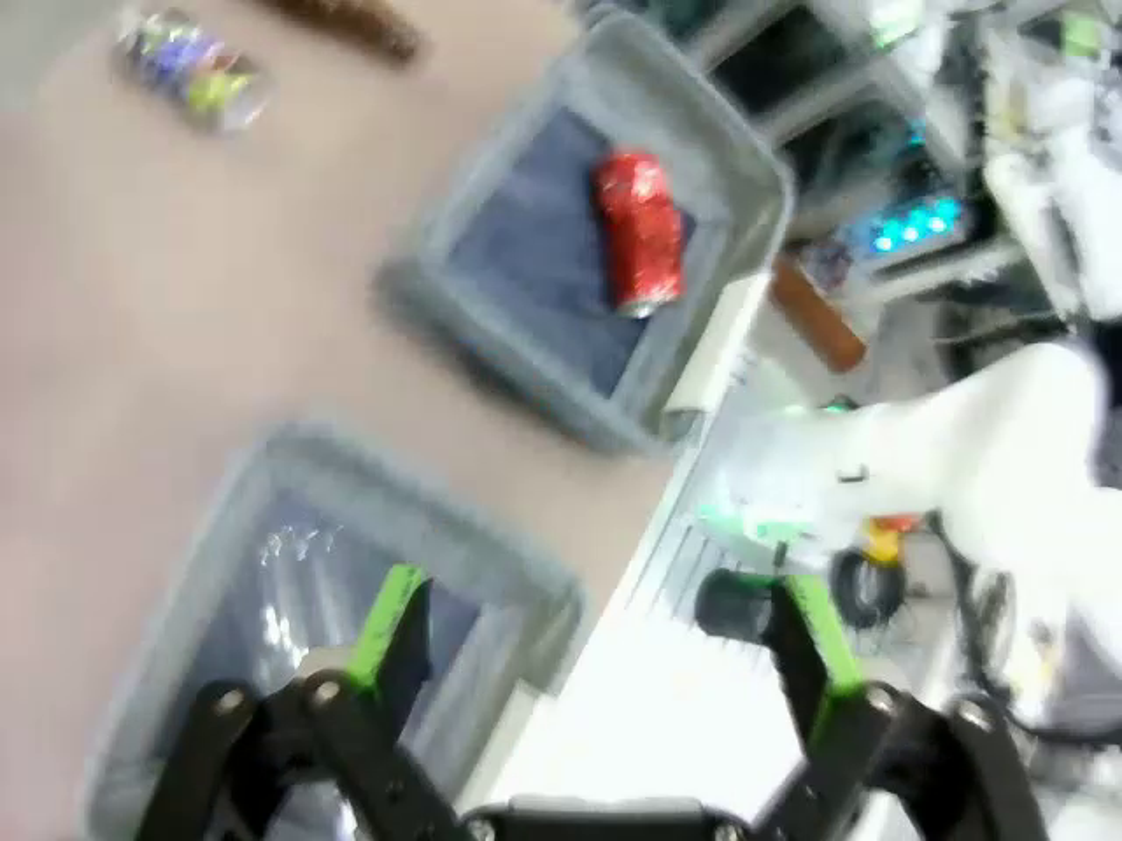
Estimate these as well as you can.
The red can is approximately 6 cm in width.
